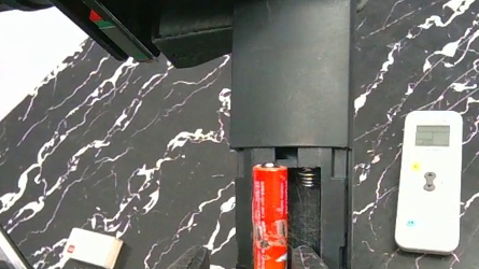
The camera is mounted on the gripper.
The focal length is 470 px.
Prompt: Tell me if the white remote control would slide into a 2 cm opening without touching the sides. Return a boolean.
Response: False

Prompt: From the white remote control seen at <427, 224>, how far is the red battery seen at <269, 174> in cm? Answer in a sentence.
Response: The direct distance between the white remote control seen at <427, 224> and the red battery seen at <269, 174> works out to 27.6 cm.

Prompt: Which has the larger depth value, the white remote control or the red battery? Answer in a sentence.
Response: Looking at the white remote control and the red battery, the one further back is the white remote control.

